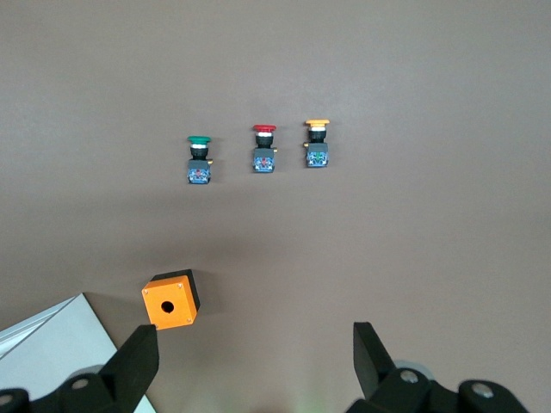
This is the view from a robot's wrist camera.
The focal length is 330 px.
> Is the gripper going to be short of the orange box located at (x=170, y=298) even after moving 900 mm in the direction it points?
No
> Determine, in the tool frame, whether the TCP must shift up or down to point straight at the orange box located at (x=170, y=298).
The gripper should go down.
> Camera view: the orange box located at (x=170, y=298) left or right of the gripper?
I'd say left.
